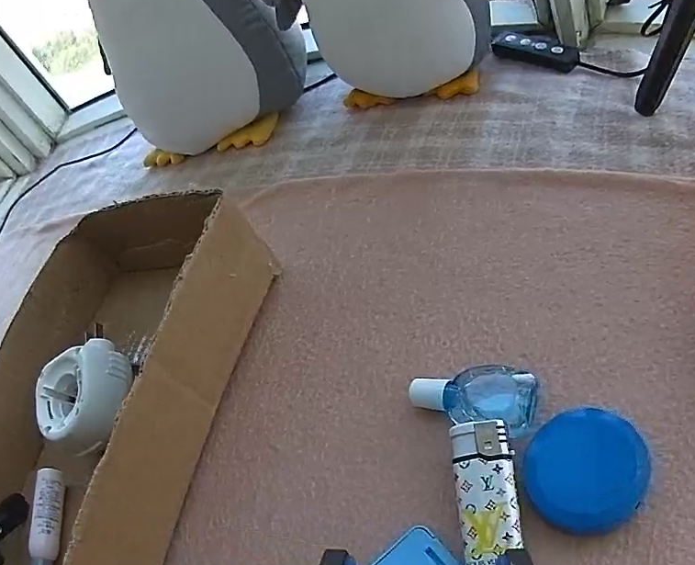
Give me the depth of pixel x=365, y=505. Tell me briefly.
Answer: Pixel x=365, y=505 is at a depth of 9.0 inches.
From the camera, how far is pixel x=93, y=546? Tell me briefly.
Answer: The camera is separated from pixel x=93, y=546 by 8.2 inches.
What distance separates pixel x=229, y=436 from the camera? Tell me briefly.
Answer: Pixel x=229, y=436 has a depth from the camera of 11.1 inches.
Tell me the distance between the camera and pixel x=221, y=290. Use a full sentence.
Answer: The distance between the camera and pixel x=221, y=290 comes out to 11.5 inches.
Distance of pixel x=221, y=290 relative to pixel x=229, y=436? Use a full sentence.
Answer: The real-world distance between pixel x=229, y=436 and pixel x=221, y=290 is approximately 3.0 inches.
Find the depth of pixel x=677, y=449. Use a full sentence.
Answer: From where the picture was taken, pixel x=677, y=449 is about 7.4 inches away.
